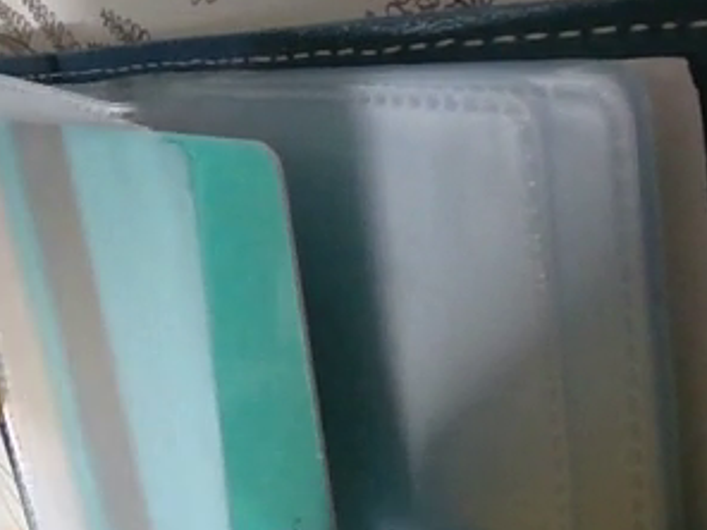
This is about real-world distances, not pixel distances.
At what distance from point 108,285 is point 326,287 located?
0.038m

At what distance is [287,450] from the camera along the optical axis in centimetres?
9.8

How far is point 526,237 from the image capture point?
0.251ft

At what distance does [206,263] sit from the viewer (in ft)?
0.318

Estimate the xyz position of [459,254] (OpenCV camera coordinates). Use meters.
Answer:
(0.009, -0.001, 0.082)

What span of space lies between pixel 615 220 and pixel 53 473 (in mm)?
118

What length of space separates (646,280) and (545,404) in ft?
0.050

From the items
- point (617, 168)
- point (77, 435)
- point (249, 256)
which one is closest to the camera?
point (617, 168)

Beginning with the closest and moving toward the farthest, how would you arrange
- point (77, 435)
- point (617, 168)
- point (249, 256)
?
1. point (617, 168)
2. point (249, 256)
3. point (77, 435)

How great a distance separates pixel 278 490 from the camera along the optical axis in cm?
10.1

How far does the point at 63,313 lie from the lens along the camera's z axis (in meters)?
0.134

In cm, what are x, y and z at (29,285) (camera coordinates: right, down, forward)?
(-4.8, 0.3, 13.9)

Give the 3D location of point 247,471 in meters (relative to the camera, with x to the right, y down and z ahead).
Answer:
(-0.012, 0.023, 0.104)

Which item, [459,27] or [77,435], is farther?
[77,435]

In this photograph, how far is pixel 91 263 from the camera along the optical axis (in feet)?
0.397

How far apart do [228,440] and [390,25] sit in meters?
0.048

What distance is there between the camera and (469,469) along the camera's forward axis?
0.089m

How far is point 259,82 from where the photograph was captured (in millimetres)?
97

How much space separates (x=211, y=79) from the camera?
10.5 cm

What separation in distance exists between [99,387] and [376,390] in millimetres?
56

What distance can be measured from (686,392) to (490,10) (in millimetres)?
37

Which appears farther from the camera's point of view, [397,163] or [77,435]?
[77,435]

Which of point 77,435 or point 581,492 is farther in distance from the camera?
point 77,435
